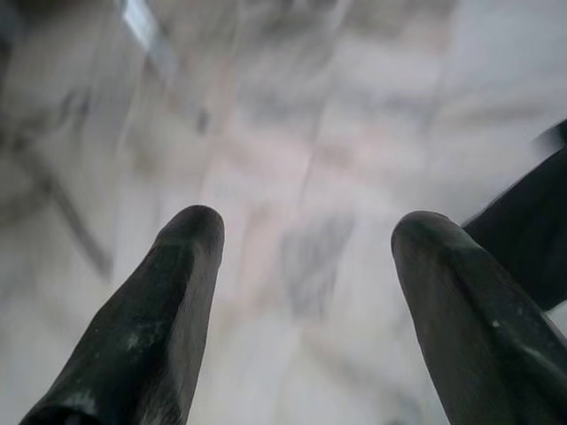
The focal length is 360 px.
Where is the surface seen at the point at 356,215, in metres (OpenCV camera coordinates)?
(0.169, 0.005, 0.822)

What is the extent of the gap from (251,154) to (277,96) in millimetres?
189

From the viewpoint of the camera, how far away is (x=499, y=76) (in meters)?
0.885

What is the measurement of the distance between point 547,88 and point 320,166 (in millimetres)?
577

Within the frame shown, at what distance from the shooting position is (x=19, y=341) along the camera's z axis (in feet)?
2.783

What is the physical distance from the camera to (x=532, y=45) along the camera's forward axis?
35.42 inches

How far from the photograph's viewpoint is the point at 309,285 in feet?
2.584

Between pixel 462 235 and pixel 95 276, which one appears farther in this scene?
pixel 95 276

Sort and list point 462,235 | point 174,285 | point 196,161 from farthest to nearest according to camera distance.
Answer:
point 196,161, point 462,235, point 174,285

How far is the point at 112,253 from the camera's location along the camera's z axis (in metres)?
0.876

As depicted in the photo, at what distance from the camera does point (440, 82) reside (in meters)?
0.901

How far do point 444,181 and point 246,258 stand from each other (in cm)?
48.8

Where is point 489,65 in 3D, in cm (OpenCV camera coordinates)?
(52.1, -37.5, 89.8)

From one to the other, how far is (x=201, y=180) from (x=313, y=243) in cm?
33.0

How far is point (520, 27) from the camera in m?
0.922

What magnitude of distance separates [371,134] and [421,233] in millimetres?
833

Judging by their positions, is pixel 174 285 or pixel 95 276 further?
pixel 95 276

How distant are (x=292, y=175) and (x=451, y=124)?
402mm

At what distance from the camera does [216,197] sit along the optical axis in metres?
0.890

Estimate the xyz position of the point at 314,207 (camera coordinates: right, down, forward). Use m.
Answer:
(0.075, -0.014, 0.843)

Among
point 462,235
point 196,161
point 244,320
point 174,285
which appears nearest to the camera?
point 174,285

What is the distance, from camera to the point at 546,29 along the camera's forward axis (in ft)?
2.980

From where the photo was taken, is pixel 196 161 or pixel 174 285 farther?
pixel 196 161
